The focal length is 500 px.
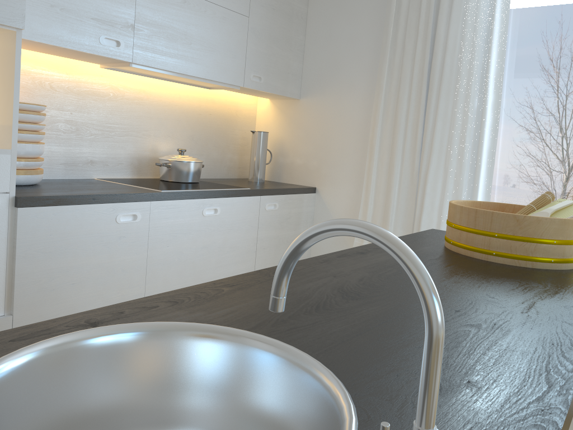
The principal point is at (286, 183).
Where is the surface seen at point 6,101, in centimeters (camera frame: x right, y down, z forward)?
(-102, -30, 181)

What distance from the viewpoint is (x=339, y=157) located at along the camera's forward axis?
3.31 metres

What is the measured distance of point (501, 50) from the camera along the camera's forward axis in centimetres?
268

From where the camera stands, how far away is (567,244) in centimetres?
132

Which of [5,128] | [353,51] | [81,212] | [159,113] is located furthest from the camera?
[353,51]

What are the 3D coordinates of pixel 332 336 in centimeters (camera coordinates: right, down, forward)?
(7, 22, 71)

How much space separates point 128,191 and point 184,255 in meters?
0.45

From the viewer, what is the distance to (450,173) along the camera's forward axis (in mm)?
2761

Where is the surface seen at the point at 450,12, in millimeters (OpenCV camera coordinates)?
(925, -969, 2798)

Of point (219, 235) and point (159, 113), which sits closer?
point (219, 235)

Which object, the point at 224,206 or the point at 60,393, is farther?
the point at 224,206

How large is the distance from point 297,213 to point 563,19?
1.87 m

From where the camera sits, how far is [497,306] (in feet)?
3.05

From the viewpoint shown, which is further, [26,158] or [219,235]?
[219,235]

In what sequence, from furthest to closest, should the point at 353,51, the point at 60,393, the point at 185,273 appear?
the point at 353,51, the point at 185,273, the point at 60,393

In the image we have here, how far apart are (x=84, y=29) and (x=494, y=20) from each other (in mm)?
2061

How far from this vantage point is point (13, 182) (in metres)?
1.81

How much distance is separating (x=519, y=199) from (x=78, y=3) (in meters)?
2.42

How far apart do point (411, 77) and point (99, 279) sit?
6.66 feet

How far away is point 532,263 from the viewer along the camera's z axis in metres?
1.31

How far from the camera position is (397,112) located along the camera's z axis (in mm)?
2967

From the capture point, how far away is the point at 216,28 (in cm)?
278

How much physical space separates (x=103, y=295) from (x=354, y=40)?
2.17 meters
